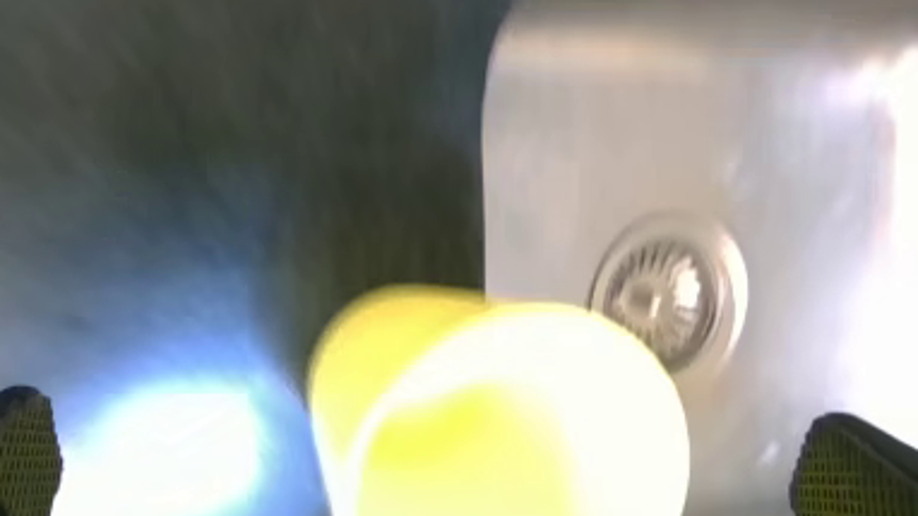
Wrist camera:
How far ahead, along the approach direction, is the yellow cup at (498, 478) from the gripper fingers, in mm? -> roughly 84 millimeters
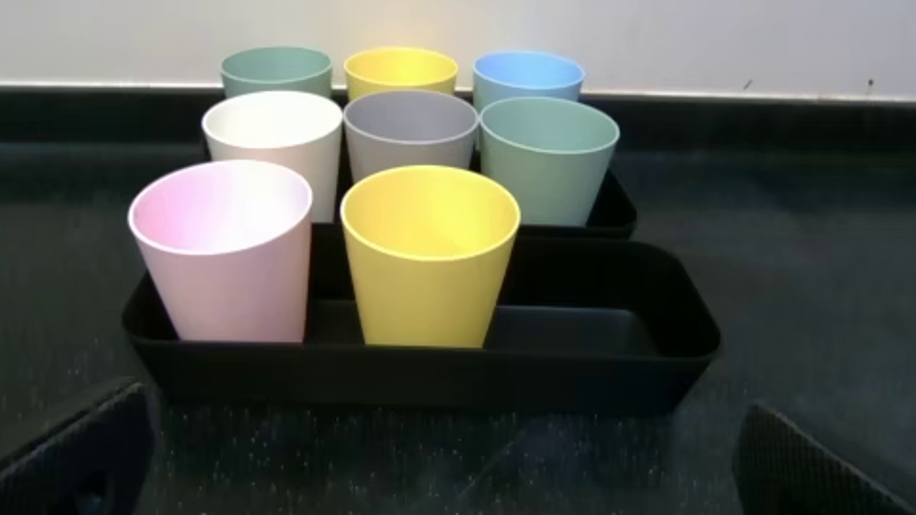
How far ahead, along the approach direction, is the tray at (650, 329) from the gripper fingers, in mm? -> roughly 202 millimeters
